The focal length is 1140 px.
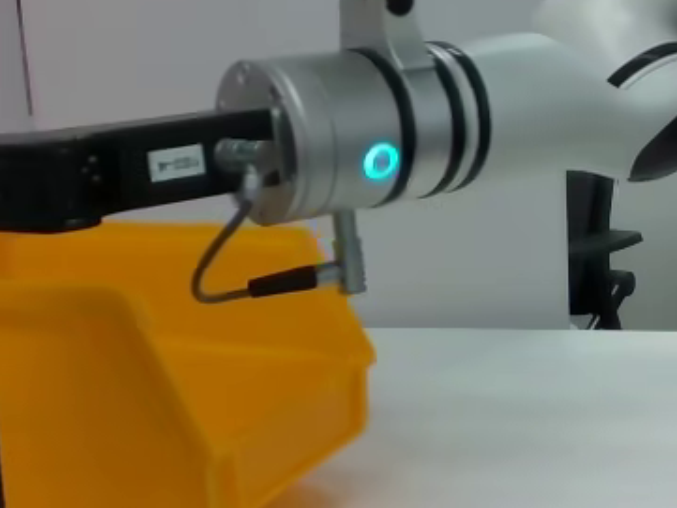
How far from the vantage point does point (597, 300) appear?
1.723 metres

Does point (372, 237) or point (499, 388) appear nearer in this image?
point (499, 388)

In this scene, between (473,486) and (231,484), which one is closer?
(231,484)

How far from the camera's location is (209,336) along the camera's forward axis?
56.7cm

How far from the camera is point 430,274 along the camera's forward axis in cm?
83.5

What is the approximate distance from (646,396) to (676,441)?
73 mm

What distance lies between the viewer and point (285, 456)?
0.462 m

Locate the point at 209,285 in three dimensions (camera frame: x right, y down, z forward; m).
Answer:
(-0.064, 0.016, 0.563)

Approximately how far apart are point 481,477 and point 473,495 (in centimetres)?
2.1

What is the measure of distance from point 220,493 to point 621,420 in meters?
0.263

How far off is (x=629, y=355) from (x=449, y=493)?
0.244m

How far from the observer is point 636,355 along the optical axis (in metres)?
0.722

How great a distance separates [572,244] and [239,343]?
120.0cm

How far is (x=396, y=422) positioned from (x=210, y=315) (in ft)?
0.413

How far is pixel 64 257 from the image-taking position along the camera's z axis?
60.4 cm

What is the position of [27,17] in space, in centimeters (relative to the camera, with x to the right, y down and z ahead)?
(-23.1, -17.6, 85.9)

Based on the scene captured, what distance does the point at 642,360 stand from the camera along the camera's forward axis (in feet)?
2.321

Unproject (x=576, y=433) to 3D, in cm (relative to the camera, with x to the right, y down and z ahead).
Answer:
(12.3, 9.3, 58.8)

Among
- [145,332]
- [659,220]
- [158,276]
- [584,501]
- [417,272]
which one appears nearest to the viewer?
[145,332]

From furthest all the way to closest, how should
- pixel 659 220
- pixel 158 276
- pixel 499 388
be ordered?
pixel 659 220
pixel 499 388
pixel 158 276

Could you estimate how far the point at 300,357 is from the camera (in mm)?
546

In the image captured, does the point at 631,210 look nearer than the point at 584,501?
No

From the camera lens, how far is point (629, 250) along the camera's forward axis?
2683 mm
